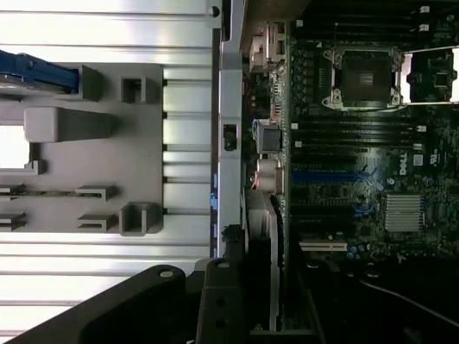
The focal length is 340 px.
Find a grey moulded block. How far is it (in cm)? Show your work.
Position in the image: (48, 124)
Endpoints: (69, 109), (69, 140)
Size in pixels = 140 - 109 = 31 px
Physical size: about 2.7 cm
Distance from the camera = focal length * physical size / size in pixels = 340 * 2.7 / 31 = 29.6 cm
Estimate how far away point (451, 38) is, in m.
0.398
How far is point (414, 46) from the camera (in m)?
0.396
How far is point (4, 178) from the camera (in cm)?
40.7
